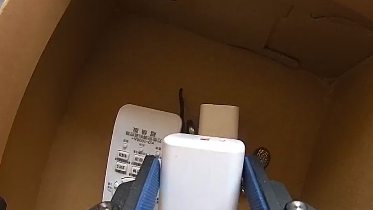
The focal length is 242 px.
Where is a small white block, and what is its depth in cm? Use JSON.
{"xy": [218, 120], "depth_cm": 15.8}
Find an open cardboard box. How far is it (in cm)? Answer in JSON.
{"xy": [22, 47], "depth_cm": 10.8}
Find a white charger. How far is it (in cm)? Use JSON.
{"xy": [201, 181], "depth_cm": 10.8}
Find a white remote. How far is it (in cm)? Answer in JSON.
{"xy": [132, 157], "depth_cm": 15.7}
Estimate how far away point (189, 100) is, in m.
0.19
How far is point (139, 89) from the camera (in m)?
0.19
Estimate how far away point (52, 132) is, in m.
0.17
